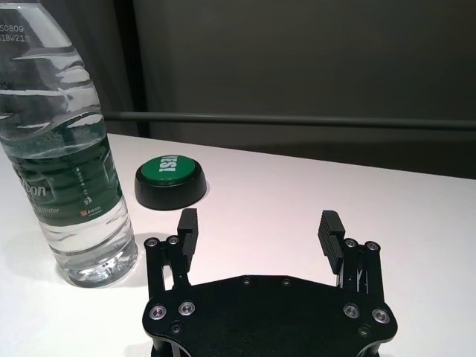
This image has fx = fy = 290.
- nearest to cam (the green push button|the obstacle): The obstacle.
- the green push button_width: 0.082 m.
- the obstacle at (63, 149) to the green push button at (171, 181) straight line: 0.155 m.
